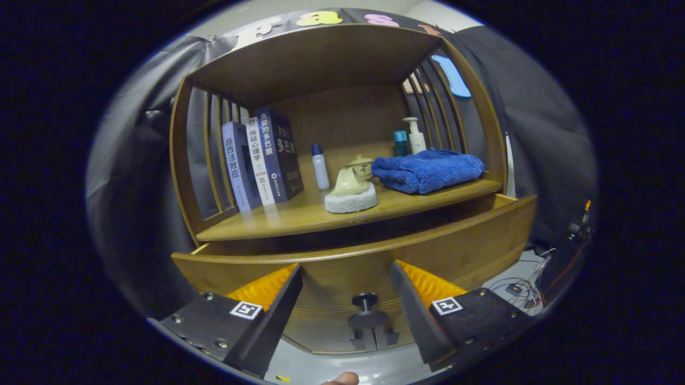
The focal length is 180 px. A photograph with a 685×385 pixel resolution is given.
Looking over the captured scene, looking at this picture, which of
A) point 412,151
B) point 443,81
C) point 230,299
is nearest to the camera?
point 230,299

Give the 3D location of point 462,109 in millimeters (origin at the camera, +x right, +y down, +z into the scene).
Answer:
(500, -449, 536)

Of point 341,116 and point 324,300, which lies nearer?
point 324,300

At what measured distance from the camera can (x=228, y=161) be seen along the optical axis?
33.5 cm

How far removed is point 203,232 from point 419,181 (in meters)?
0.372

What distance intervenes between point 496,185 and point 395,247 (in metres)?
0.230

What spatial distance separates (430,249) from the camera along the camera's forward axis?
5.64 inches

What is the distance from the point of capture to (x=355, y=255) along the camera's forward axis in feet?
0.467

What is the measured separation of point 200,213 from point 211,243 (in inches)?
2.66

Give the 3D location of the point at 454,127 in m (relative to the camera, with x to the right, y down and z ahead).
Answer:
(0.245, -0.189, 0.314)

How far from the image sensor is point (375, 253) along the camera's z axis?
142mm

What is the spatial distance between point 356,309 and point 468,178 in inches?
10.69

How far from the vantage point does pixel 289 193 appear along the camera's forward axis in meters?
0.410

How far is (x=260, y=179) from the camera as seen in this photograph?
0.377 metres

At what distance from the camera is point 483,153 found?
596 mm

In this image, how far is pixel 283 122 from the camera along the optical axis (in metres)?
0.433

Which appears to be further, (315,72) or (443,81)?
(315,72)
